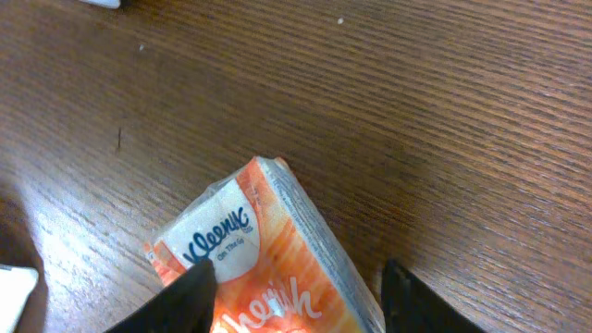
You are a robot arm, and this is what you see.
> How far are you from the packet? Measure from the fingertips. Answer in centimetres. Reply in plain English.
Roughly 0.6 cm.
